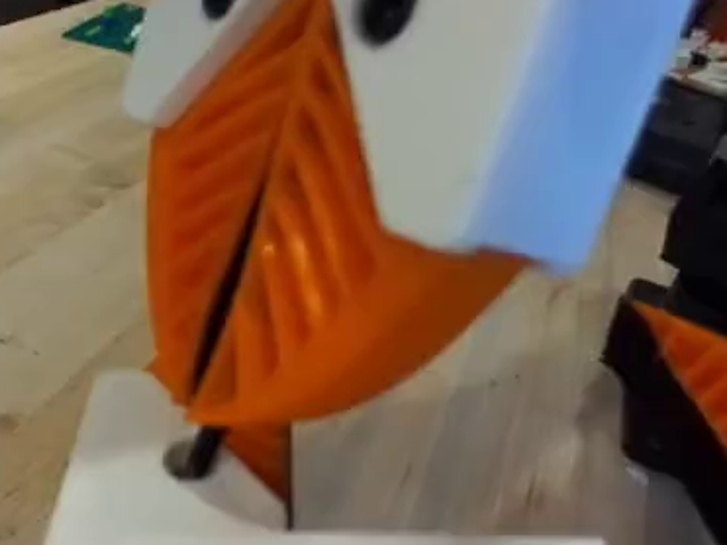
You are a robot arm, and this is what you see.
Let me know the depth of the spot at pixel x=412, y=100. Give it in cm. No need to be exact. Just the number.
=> 11
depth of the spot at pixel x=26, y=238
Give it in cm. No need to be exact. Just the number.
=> 47
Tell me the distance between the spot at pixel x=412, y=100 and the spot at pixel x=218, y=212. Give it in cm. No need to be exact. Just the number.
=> 6
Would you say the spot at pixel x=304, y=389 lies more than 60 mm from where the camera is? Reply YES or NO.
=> YES
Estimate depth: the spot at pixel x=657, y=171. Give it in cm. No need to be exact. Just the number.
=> 78
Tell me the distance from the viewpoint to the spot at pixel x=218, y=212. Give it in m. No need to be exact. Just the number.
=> 0.15
